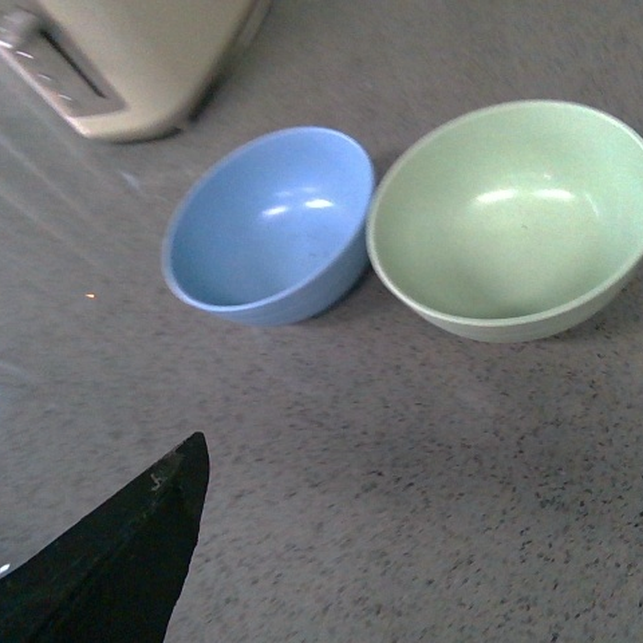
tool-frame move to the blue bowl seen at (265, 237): 7.9 centimeters left; 5.6 centimeters down; 26.2 centimeters forward
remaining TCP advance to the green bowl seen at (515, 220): 21.5 centimeters
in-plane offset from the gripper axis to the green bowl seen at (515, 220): 7.2 centimeters right; 2.8 centimeters down
